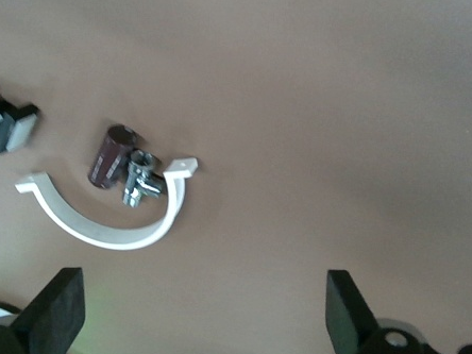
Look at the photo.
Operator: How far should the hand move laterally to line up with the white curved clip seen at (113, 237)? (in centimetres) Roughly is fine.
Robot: Something like 12 centimetres to the left.
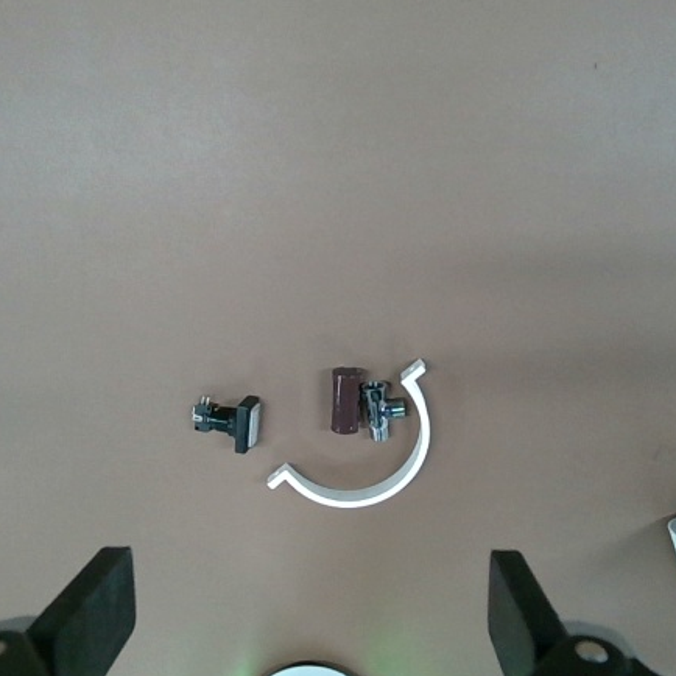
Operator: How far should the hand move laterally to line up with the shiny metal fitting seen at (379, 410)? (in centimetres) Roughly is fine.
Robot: Something like 4 centimetres to the right.
